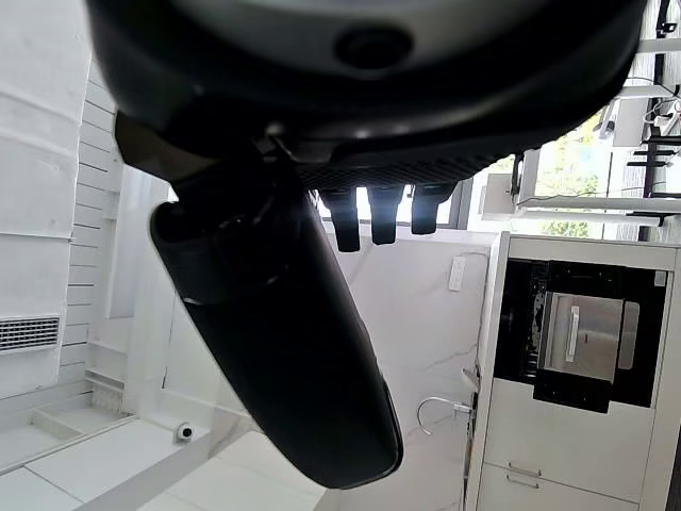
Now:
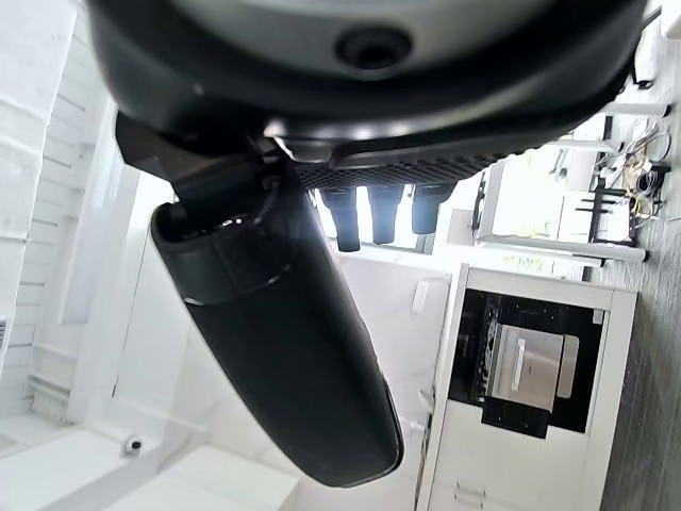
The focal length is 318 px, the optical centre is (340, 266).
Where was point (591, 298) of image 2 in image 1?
[650, 259]
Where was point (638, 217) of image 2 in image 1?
out of view
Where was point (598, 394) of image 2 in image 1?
[663, 362]
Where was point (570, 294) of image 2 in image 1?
[627, 255]
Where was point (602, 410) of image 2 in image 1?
[670, 380]
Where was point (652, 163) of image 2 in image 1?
out of view
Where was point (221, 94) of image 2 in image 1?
on the gripper
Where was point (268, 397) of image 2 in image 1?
on the gripper
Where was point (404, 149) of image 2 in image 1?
on the gripper
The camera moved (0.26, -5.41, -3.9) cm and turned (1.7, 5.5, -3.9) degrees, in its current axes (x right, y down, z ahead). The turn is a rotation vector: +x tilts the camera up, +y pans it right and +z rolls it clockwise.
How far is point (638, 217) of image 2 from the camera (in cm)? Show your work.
In image 1: out of view, so can't triangulate
Depth by eye ~ 147.9 cm
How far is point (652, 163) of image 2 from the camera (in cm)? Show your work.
In image 1: out of view, so can't triangulate
Depth by eye ~ 141.1 cm
